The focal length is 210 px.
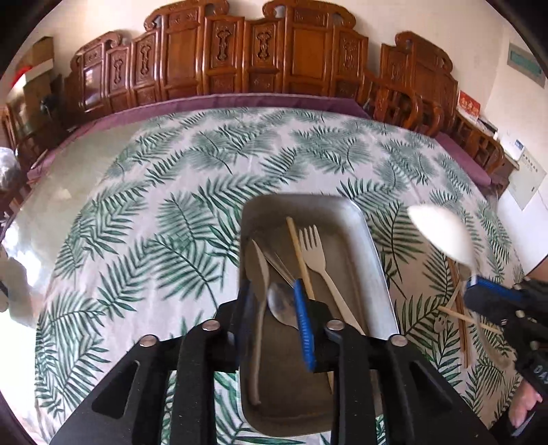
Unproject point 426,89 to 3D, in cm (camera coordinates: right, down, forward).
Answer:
(101.8, -95.4, 87.0)

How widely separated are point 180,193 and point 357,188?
0.888ft

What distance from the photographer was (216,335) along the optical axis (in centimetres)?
7.5

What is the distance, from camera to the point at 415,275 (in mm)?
221

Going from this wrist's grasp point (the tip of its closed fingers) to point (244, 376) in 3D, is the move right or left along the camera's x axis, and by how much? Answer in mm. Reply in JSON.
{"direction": "left", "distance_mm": 24}

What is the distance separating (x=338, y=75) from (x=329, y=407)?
1330mm

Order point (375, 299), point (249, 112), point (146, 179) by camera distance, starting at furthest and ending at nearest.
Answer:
point (249, 112)
point (146, 179)
point (375, 299)

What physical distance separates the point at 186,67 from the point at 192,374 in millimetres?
1328

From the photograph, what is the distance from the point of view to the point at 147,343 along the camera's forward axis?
63 millimetres

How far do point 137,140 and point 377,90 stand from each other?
3.481ft

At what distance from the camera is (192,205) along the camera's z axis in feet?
0.881

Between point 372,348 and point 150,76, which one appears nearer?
point 372,348

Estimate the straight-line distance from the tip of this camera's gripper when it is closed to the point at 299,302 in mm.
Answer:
33

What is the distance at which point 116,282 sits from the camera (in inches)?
7.49

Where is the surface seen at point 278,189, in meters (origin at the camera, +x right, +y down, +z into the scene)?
(0.007, -0.063, 0.296)

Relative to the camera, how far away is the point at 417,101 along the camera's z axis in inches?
20.67

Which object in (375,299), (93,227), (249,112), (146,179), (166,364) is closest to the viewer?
(166,364)

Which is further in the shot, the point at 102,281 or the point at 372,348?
the point at 102,281

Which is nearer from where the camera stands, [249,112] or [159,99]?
[249,112]

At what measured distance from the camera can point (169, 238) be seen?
9.21 inches

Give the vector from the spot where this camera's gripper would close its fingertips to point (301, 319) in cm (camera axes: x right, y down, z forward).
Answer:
(1.3, 0.4, -4.1)

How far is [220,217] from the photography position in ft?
0.850

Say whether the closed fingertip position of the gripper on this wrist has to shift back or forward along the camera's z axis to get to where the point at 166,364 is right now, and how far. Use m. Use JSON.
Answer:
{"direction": "back", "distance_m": 0.067}

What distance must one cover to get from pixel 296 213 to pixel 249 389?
0.179 metres

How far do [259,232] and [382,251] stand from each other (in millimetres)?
156

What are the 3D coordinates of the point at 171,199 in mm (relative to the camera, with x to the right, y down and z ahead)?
(-146, -48, 274)

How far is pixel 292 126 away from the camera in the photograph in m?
0.437
